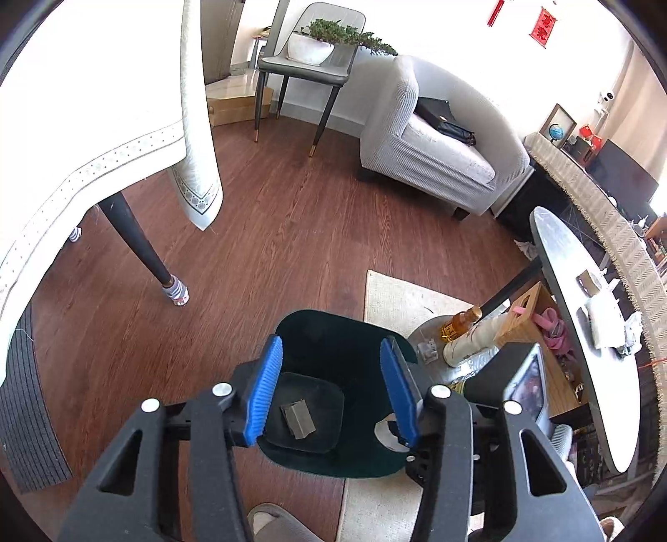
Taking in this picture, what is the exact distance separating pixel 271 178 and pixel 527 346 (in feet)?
3.347

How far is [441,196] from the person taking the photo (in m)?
1.062

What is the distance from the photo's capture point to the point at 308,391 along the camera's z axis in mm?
549

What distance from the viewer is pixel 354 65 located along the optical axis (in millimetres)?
1077

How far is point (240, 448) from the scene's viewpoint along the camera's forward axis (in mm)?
431

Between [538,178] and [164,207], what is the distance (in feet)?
6.432

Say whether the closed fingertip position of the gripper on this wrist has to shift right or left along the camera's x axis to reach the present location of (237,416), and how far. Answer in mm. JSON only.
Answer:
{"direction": "left", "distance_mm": 29}

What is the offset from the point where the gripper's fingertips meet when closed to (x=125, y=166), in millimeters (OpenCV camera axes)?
(-206, -145, 45)

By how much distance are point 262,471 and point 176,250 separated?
2.068 ft

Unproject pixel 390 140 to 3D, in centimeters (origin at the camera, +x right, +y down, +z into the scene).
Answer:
(23.2, -53.3, 88.8)

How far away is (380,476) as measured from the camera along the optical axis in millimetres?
242

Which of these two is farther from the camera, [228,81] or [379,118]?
[228,81]

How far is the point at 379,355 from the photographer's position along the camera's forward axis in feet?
1.414

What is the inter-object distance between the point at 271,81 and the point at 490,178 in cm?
136.2

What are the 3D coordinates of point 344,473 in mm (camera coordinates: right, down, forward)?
(16, 252, 257)

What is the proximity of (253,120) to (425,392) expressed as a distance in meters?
1.613

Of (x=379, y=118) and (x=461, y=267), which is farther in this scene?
(x=461, y=267)

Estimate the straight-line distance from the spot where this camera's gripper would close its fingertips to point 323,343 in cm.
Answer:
31.5

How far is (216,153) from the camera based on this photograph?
982 mm

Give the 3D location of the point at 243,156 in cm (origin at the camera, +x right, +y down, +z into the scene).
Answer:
(-39.3, -53.8, 101.5)

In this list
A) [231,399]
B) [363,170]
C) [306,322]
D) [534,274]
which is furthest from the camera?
[363,170]

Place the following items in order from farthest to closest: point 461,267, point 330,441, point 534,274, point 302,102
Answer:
point 302,102 > point 461,267 > point 330,441 > point 534,274

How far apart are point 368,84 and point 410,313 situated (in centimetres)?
128.9

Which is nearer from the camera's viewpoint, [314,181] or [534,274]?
[534,274]

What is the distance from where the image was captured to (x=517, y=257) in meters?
1.286

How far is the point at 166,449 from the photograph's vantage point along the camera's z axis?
0.048 meters

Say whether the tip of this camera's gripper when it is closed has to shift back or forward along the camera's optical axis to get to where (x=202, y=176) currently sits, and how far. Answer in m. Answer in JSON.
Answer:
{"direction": "forward", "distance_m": 0.175}
